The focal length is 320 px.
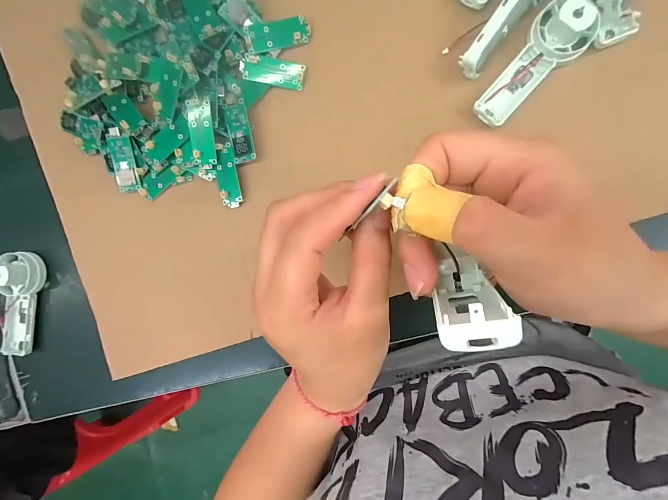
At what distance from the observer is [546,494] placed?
0.14m

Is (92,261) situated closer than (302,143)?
No

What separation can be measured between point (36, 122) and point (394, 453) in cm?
39.5

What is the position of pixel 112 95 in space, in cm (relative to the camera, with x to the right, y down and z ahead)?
(-18.1, -12.7, 26.1)

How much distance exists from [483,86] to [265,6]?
182 millimetres

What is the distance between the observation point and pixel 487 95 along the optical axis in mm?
231

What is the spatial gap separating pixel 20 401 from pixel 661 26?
0.62 meters

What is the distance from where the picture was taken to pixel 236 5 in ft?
0.79

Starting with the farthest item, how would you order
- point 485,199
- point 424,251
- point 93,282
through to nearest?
1. point 93,282
2. point 424,251
3. point 485,199

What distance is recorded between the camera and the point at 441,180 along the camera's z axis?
0.432ft

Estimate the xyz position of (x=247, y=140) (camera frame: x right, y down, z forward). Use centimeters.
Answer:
(-6.9, -8.8, 25.4)

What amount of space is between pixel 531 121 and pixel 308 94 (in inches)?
6.93

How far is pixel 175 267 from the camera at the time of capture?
402 mm

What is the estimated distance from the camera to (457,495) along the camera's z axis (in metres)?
0.16

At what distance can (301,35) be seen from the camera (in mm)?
249

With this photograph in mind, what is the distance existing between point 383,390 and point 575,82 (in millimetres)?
280

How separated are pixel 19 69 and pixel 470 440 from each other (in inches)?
18.29

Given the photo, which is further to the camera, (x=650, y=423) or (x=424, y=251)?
(x=650, y=423)

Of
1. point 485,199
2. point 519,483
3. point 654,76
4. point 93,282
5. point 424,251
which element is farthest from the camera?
point 93,282

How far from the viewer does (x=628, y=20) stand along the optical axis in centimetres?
21.4

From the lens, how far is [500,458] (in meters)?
0.17

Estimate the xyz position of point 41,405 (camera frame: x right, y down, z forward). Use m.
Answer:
(-0.276, 0.146, 0.300)

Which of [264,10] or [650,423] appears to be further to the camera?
[264,10]
